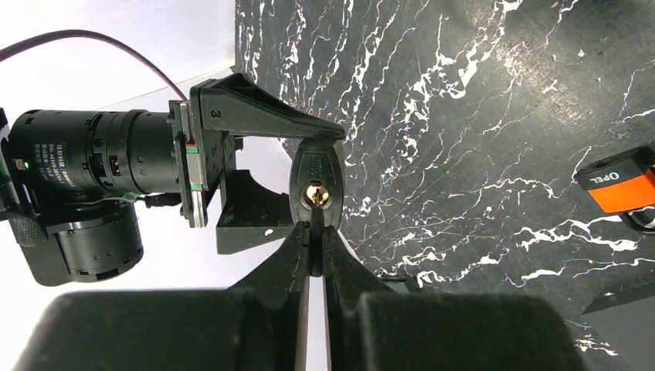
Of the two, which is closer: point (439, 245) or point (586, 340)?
point (586, 340)

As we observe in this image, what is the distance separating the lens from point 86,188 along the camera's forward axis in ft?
0.713

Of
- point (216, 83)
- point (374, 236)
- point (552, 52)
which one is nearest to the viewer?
point (216, 83)

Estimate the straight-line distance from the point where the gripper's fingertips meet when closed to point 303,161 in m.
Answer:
0.044

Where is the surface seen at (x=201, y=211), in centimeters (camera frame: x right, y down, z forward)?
(-7.5, 1.4, 21.0)

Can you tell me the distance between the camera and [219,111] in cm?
18.3

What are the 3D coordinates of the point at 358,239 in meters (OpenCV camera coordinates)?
(0.082, 0.115, 0.749)

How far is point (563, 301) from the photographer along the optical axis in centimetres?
38.1

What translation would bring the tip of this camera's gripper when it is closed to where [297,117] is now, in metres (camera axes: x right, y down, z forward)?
(-0.012, -0.060, 0.051)

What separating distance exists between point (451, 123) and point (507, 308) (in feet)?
1.333

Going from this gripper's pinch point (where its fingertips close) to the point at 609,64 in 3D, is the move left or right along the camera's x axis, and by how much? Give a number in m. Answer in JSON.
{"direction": "right", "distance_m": 0.227}

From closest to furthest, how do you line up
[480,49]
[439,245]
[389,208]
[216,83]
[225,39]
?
[216,83] → [480,49] → [439,245] → [389,208] → [225,39]

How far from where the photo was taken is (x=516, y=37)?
0.303 meters

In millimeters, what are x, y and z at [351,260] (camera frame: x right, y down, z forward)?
(9, 21, 97)

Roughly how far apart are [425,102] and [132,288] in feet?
2.145

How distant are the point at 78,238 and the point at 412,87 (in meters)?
0.387

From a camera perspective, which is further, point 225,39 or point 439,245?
point 225,39

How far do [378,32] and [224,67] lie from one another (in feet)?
2.083

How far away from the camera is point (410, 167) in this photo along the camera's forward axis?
501mm

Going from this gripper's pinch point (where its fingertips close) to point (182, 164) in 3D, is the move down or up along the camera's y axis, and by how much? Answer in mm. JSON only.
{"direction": "up", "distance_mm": 32}

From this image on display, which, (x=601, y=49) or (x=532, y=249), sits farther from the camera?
(x=532, y=249)

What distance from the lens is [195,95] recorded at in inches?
6.98

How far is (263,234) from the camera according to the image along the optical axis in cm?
21.4

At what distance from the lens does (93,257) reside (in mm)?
236

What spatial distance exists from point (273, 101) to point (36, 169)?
0.155 meters

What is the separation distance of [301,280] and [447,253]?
18.87 inches

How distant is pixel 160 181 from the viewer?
21.9 cm
